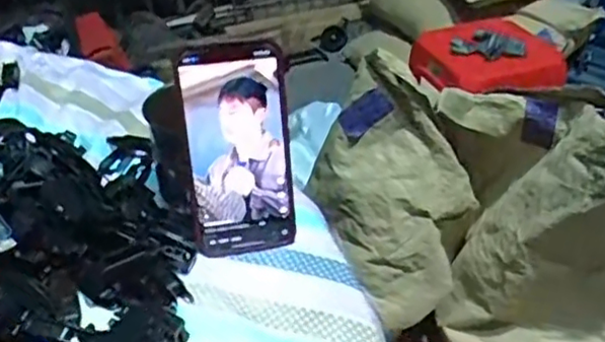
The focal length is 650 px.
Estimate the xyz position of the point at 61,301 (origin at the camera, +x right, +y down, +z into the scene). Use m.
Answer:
(-0.164, 0.089, 0.450)

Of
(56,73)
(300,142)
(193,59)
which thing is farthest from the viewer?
(300,142)

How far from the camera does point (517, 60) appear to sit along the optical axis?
1505mm

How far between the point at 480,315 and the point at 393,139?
40.1cm

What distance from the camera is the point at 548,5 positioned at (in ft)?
6.739

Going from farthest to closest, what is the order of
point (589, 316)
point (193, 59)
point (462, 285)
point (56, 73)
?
point (462, 285), point (589, 316), point (56, 73), point (193, 59)

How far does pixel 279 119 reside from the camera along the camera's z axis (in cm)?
47.4

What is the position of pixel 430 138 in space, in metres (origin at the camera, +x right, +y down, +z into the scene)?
(0.220, -0.056, 1.102)

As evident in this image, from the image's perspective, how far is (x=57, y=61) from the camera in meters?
0.778

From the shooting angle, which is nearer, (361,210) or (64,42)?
(361,210)

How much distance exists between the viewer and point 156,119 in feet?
1.600

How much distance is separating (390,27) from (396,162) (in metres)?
1.531

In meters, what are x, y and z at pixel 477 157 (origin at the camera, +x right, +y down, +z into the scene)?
(0.312, -0.023, 1.138)

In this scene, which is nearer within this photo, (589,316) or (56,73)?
(56,73)

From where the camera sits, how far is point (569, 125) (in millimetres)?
1048

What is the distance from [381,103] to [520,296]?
1.430ft

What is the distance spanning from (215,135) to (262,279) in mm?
112

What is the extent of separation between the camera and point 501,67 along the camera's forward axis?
1.526 m

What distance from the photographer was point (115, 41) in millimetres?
2771

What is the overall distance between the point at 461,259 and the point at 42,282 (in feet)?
3.018

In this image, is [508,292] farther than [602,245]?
Yes

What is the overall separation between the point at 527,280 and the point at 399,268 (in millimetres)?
226

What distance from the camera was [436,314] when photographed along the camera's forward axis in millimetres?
1348
